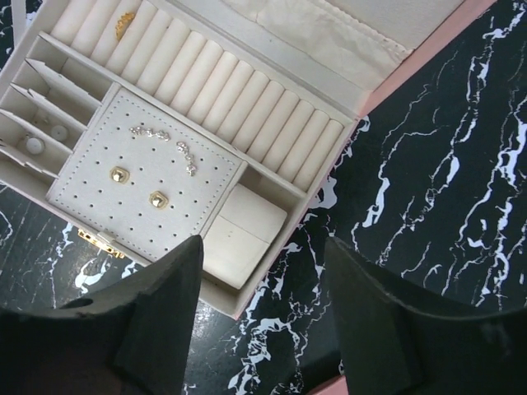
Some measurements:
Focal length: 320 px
- Is the tool tip left of the gold stud @ (119, 174)?
[A] Yes
[B] No
- B
- Would the hand remain short of the box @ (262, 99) following a 300 millimeters forward move along its axis?
[A] Yes
[B] No
- B
- How far does the arm still need to advance before the fingertips are even with the gold stud @ (119, 174)?
[A] 18 millimeters
[B] 79 millimeters
[C] 37 millimeters
[D] 169 millimeters
- B
- aligned with the box within 20 millimeters?
[A] No
[B] Yes
- B
